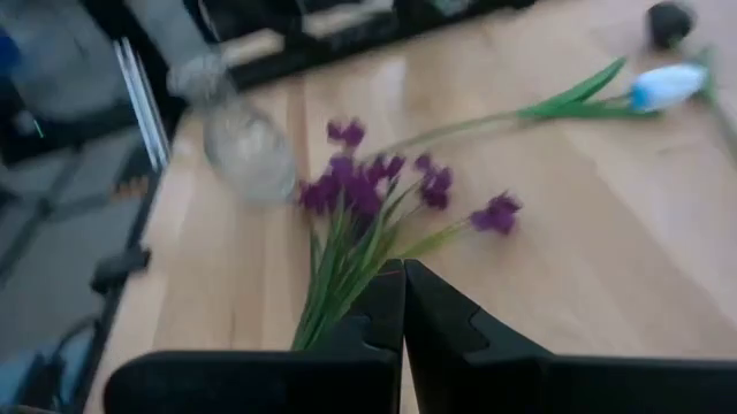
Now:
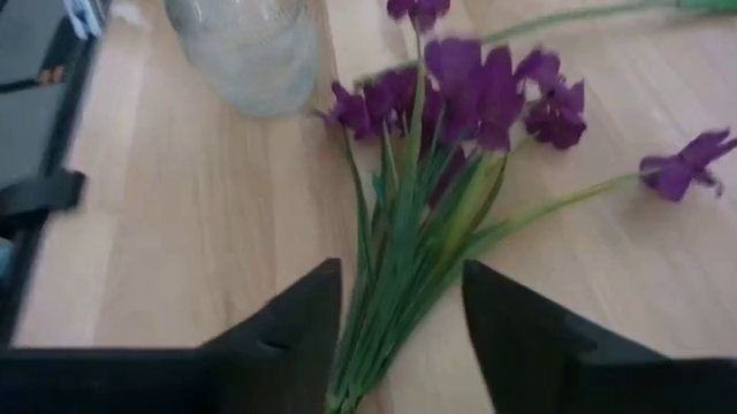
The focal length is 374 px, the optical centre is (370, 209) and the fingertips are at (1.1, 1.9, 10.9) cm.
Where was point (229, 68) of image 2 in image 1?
[241, 181]
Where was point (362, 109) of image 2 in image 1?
[318, 195]
